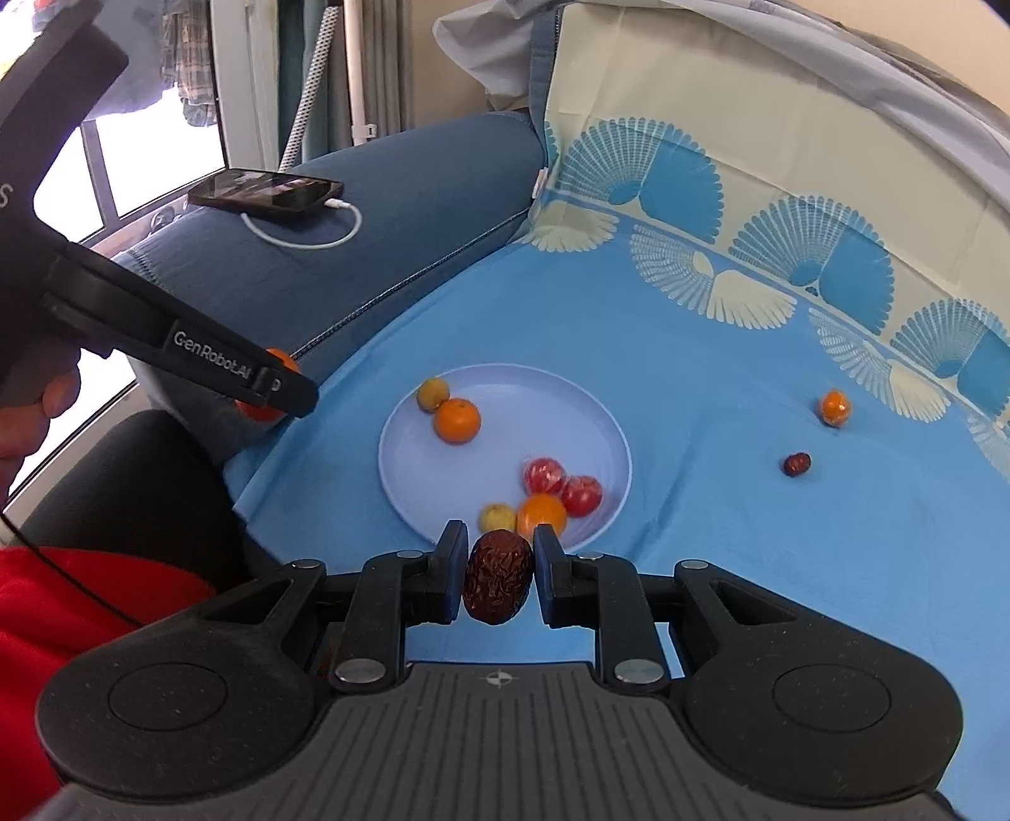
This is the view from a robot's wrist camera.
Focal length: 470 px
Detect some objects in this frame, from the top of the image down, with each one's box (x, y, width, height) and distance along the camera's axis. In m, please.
blue sofa: [117, 112, 428, 350]; 0.496 m
black smartphone: [188, 169, 155, 51]; 0.360 m
white plate: [378, 364, 254, 185]; 0.416 m
orange fruit: [820, 390, 32, 38]; 0.424 m
orange fruit: [433, 398, 48, 46]; 0.380 m
red fruit: [523, 458, 43, 36]; 0.348 m
red fruit: [561, 476, 42, 41]; 0.340 m
orange fruit: [516, 494, 51, 50]; 0.325 m

